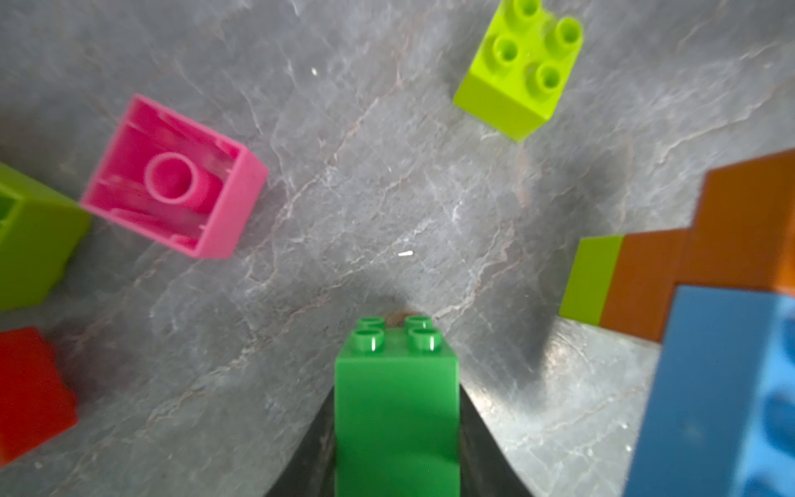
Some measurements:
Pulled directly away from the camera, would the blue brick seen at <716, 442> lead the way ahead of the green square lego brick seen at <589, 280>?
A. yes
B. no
B.
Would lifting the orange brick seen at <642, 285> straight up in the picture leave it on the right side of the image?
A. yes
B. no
A.
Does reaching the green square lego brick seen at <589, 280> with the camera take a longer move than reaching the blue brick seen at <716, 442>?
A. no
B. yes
B.
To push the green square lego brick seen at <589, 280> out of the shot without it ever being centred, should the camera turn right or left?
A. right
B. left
B.
